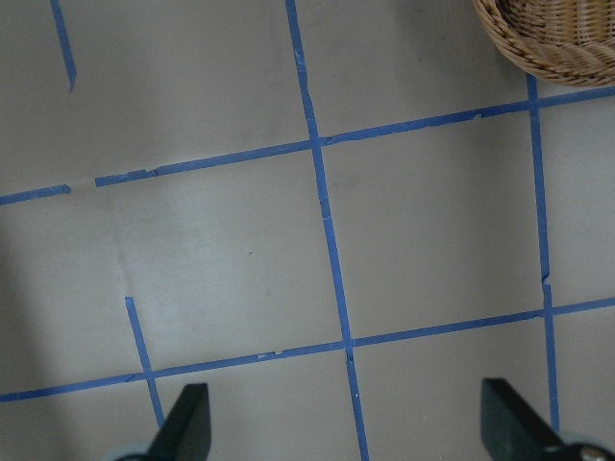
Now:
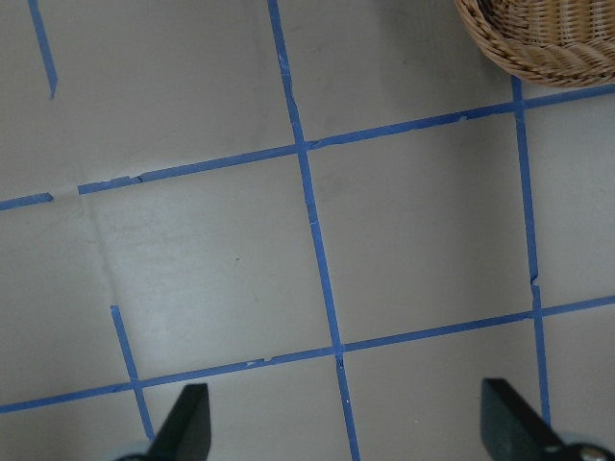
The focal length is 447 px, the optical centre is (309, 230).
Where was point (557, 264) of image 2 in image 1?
[569, 263]
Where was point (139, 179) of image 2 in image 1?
[155, 172]
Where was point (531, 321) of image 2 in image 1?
[542, 319]
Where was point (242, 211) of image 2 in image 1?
[256, 206]
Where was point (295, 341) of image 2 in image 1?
[306, 335]
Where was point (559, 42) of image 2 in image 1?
[576, 41]
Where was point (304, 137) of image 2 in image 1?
[318, 133]
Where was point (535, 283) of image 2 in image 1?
[547, 282]
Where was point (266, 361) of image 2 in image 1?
[277, 354]
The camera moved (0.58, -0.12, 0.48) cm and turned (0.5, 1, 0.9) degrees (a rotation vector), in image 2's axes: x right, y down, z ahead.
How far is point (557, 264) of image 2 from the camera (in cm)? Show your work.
Match in image 1: (569, 263)
Lens distortion: small
Without the rotation = (569, 263) rotated by (-0.5, -1, -0.9) degrees = (559, 263)
Parallax in x = 559 − 557 = 2 px, too small to triangulate
Estimated depth ≈ 50.8 cm
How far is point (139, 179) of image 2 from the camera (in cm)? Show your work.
Match in image 1: (155, 172)
Lens distortion: small
Without the rotation = (155, 172) rotated by (-0.5, -1, -0.9) degrees = (146, 178)
Parallax in x = 146 − 139 = 7 px, too small to triangulate
Estimated depth ≈ 48.7 cm
